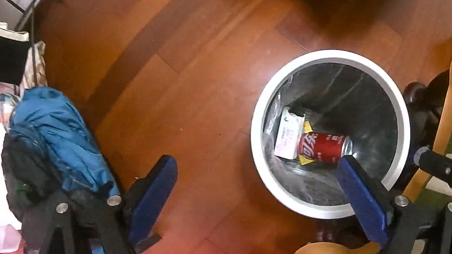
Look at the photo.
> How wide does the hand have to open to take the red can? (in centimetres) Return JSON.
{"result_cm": 6.1}
